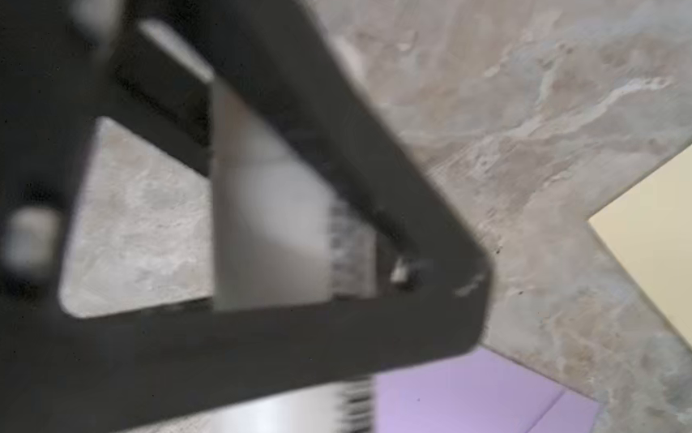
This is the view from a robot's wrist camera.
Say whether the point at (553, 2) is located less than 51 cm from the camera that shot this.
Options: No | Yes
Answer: Yes
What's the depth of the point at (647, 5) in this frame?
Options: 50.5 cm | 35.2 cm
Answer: 35.2 cm
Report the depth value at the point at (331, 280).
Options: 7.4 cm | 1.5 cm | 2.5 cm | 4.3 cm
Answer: 7.4 cm
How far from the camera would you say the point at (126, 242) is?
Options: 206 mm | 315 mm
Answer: 315 mm
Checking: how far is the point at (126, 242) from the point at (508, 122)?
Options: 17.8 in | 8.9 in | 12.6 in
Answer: 8.9 in
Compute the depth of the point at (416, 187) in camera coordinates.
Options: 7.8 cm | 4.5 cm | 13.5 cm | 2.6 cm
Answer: 7.8 cm
